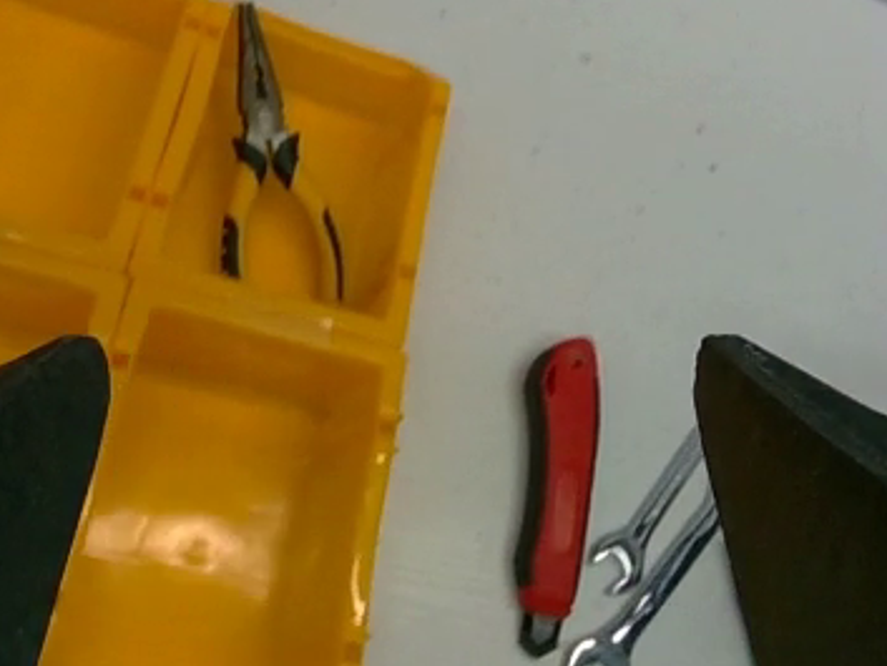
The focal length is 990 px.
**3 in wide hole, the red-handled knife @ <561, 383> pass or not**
yes

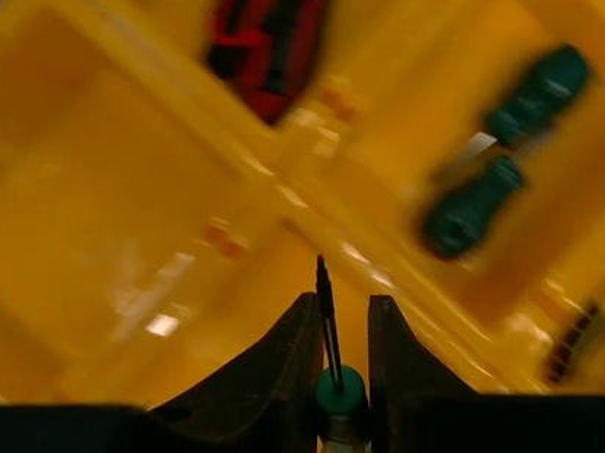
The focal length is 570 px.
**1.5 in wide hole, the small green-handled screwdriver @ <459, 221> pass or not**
yes

